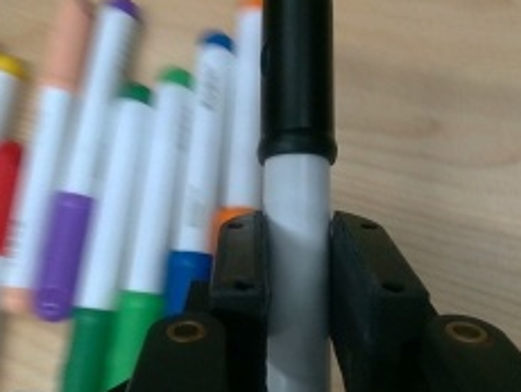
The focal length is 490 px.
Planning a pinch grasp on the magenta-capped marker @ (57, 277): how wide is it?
1.4 centimetres
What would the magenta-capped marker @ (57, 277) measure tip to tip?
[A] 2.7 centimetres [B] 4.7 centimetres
B
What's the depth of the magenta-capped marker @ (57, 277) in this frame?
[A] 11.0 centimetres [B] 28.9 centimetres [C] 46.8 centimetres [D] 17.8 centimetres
D
